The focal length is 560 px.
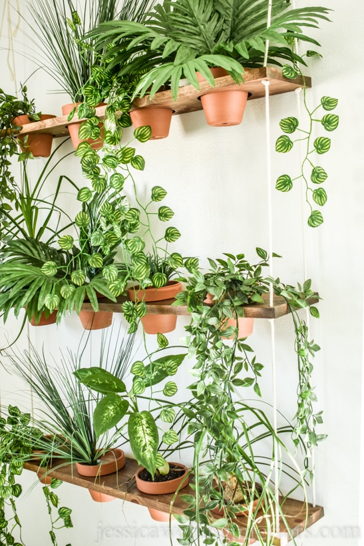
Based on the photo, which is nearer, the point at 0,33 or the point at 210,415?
the point at 210,415

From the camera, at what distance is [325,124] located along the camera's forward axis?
1.24m

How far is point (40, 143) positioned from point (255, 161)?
31.9 inches

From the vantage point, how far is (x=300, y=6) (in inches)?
55.3

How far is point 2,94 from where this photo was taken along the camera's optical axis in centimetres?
222

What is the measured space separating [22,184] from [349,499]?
1.55 metres

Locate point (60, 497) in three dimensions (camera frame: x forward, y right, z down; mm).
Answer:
(2178, -471, 868)

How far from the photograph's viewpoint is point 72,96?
1755 mm

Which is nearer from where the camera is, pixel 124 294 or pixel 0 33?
pixel 124 294

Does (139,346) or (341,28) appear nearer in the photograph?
(341,28)

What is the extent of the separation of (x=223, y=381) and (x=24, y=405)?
4.16ft

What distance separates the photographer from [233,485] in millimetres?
1422

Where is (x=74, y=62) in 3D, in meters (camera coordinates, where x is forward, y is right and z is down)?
(1.71, -0.32, -0.64)

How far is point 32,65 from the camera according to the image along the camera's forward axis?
211 centimetres

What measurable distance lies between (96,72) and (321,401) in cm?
102

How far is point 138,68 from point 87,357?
1.02 meters

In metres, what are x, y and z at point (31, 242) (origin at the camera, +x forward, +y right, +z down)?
(1.76, -0.47, -0.09)

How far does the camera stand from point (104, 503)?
2.00 metres

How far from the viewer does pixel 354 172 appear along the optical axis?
1.34m

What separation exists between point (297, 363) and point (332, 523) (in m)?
0.41

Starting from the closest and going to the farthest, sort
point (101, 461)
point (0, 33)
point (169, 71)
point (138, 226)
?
1. point (169, 71)
2. point (138, 226)
3. point (101, 461)
4. point (0, 33)

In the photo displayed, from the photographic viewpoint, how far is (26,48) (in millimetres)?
2127

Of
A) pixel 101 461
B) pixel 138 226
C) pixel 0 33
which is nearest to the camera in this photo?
pixel 138 226
